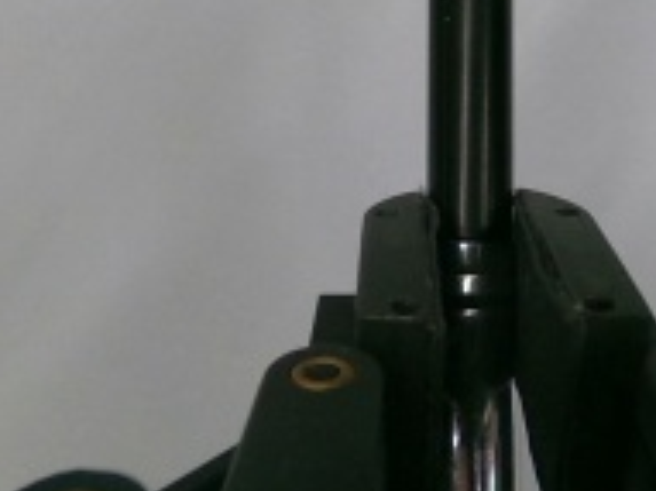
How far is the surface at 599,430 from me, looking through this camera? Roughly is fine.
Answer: I'd estimate 7 centimetres.
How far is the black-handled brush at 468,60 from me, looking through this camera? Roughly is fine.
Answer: I'd estimate 9 centimetres.
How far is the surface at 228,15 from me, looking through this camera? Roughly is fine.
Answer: I'd estimate 20 centimetres.
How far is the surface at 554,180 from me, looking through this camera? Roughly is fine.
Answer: I'd estimate 18 centimetres.
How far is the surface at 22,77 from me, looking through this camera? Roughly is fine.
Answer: I'd estimate 21 centimetres.
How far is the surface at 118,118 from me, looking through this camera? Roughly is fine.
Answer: I'd estimate 20 centimetres.
